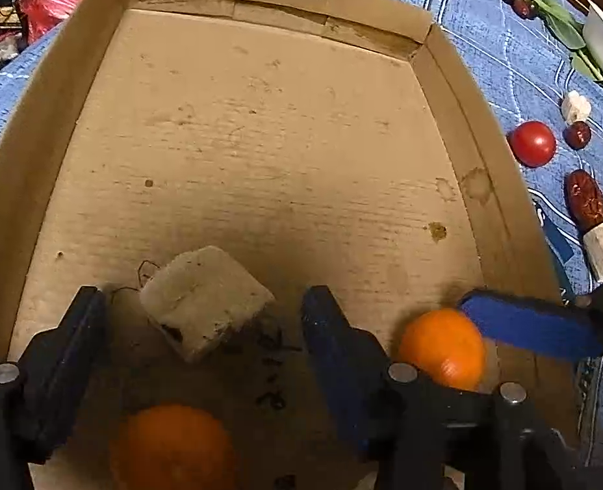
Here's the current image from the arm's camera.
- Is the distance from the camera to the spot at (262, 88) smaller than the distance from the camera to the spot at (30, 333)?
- nope
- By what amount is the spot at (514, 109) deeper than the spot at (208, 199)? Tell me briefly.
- About 114 millimetres.
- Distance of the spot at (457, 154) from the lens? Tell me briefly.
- Approximately 207 millimetres.
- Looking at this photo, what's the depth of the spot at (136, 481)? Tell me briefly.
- 82 millimetres, roughly.
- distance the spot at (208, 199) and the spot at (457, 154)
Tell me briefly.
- Close to 140 millimetres.
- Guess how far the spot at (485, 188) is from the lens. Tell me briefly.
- Close to 187 millimetres.
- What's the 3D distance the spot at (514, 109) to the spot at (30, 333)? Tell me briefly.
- Looks like 325 millimetres.
